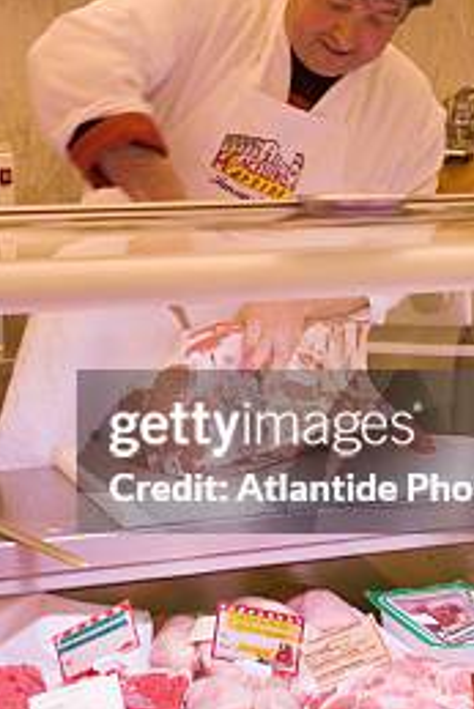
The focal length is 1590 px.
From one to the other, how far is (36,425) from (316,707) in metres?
0.42

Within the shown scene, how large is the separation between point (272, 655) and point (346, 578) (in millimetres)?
177

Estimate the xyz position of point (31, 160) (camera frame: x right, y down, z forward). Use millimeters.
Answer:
(-673, -634, 5152)

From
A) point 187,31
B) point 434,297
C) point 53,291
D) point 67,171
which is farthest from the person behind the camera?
point 67,171

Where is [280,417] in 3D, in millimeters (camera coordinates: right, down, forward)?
(42, 59, 1537)

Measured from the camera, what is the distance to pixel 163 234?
4.55 feet

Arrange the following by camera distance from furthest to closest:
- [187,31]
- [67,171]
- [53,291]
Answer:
1. [67,171]
2. [187,31]
3. [53,291]

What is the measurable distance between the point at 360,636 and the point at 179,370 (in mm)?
319

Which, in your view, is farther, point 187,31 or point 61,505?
point 187,31

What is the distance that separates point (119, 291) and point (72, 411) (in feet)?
1.24

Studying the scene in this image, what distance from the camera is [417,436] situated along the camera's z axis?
62.8 inches

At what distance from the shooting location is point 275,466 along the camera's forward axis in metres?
1.58

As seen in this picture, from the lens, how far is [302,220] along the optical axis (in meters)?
1.48

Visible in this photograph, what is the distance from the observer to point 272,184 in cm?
269

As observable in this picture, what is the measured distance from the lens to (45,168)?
519cm

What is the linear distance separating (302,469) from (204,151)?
1.23 m

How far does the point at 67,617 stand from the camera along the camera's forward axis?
5.21 feet

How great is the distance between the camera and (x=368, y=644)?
157 centimetres

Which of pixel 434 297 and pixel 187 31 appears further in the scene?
pixel 187 31

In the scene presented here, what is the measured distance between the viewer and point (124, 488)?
1611mm

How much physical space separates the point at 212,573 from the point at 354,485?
0.56ft

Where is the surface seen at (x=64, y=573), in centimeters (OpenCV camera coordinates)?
(-17, 21, 160)
